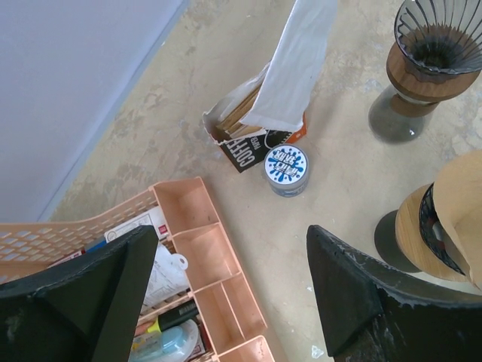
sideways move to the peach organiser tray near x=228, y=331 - Left: 1.4cm.
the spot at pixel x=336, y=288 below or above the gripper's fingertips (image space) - Below.
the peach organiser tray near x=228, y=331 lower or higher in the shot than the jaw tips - Lower.
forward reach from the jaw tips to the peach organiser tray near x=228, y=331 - 4.1cm.
